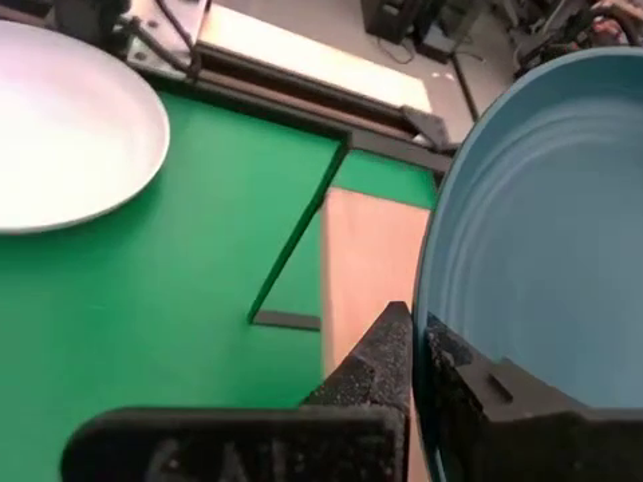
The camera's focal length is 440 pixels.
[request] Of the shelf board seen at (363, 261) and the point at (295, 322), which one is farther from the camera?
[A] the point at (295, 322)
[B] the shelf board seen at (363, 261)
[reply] [A] the point at (295, 322)
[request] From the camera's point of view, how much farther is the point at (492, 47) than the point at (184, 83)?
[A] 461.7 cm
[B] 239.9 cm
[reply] [B] 239.9 cm
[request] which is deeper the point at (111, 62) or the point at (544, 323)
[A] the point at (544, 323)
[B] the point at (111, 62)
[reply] [B] the point at (111, 62)
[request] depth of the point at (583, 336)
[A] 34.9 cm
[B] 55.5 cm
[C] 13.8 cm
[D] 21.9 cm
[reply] [C] 13.8 cm
